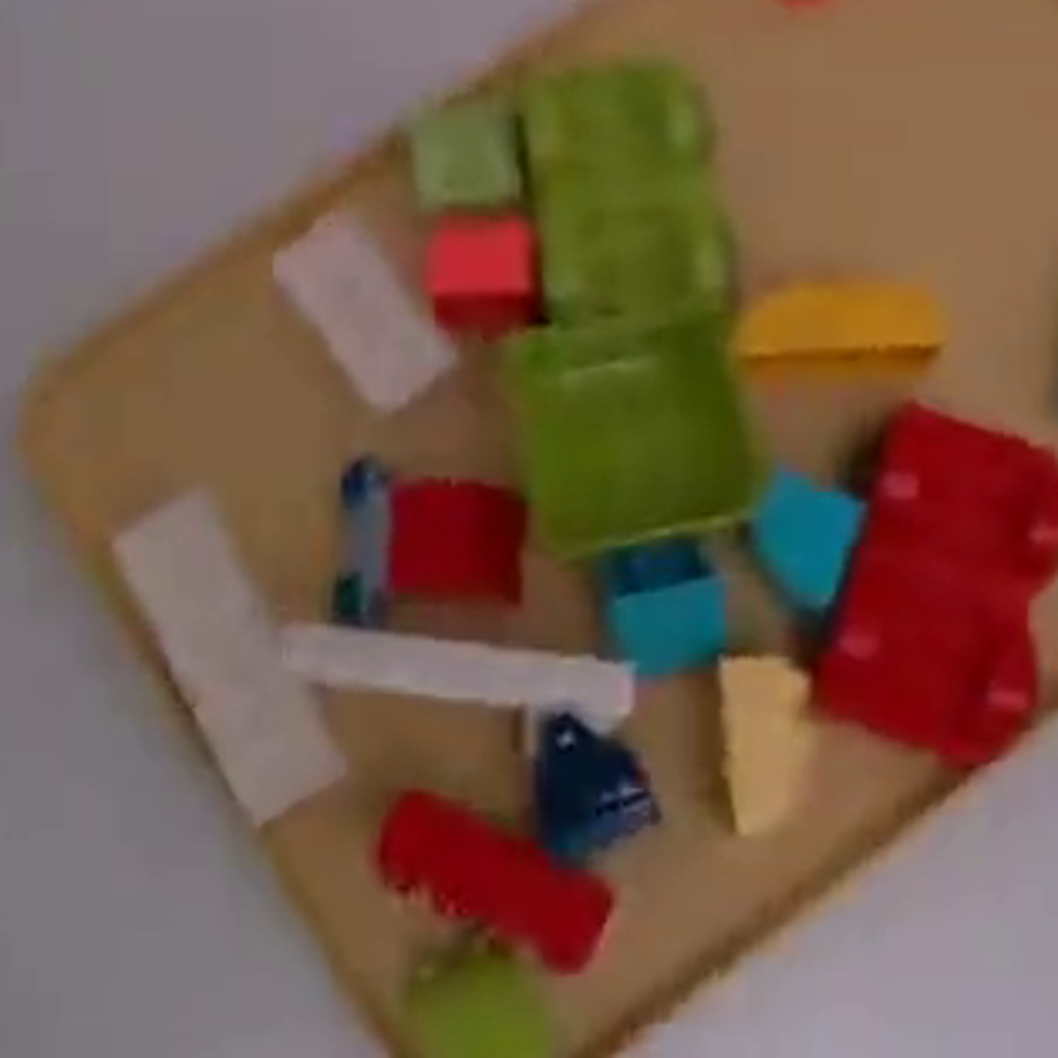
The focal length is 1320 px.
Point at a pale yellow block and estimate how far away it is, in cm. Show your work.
Pixel: (769, 742)
Opposite edges: (763, 658), (775, 827)
Size in pixels = sqrt((775 - 763)^2 + (827 - 658)^2) = 169 px
True size ≈ 4.5 cm
Depth = focal length * true size / size in pixels = 1320 * 4.5 / 169 = 35.1 cm
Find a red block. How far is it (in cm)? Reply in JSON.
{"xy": [500, 877], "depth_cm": 35.4}
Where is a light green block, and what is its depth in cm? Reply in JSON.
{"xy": [476, 1022], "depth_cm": 35.0}
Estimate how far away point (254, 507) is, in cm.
41.9
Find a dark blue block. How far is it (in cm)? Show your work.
Pixel: (594, 793)
Opposite edges: (596, 732), (596, 854)
Size in pixels = 854 - 732 = 122 px
True size ≈ 3.2 cm
Depth = focal length * true size / size in pixels = 1320 * 3.2 / 122 = 34.6 cm
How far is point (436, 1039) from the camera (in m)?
0.351
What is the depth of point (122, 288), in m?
0.449
